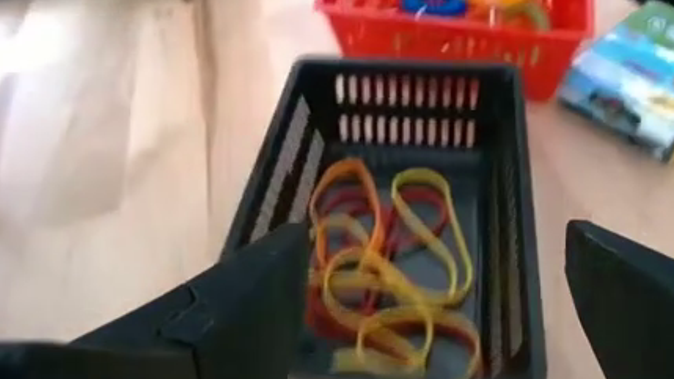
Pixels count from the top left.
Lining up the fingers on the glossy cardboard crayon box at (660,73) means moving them 13.8 centimetres right and 0.4 centimetres up.
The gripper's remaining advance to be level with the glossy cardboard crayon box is 18.5 centimetres.
